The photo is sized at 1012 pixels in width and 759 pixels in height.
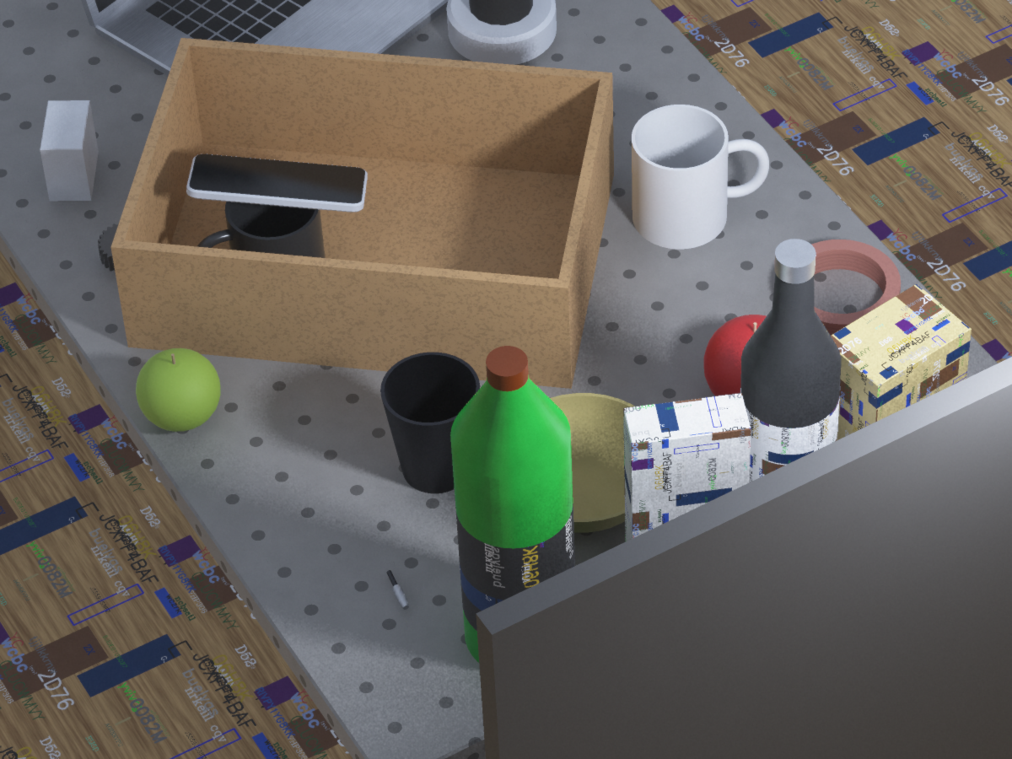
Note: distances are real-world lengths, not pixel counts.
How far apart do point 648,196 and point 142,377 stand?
0.463m

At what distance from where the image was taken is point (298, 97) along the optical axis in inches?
116.93

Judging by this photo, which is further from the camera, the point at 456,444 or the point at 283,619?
the point at 283,619

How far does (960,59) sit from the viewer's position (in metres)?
4.050

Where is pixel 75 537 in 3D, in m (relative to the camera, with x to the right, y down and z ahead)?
(-0.457, 0.168, 3.590)

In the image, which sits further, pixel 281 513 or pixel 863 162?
pixel 863 162

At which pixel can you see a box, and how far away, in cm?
[69, 150], 294.5 cm

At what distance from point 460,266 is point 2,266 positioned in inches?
43.17

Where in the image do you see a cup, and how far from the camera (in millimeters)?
(427, 415), 2757 millimeters

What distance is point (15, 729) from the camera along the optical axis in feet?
11.222

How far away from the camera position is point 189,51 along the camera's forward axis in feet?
9.672

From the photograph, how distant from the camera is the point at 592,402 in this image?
274.9cm

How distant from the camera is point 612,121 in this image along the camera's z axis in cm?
294.0

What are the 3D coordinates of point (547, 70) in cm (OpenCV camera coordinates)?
(3.6, -26.6, 290.7)

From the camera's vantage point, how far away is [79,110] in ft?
9.765

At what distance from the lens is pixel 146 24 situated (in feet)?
10.267

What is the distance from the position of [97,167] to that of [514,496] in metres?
0.727

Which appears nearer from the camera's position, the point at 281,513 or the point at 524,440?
the point at 524,440

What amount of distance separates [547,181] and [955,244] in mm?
980
